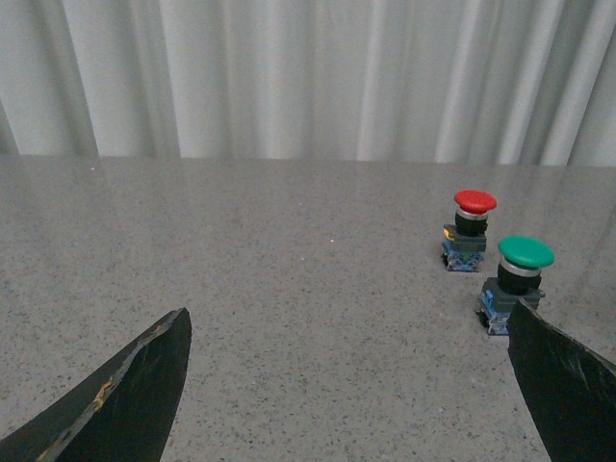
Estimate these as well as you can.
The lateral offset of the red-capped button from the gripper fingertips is 149 mm to the right.
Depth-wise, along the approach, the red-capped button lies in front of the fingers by 245 mm.
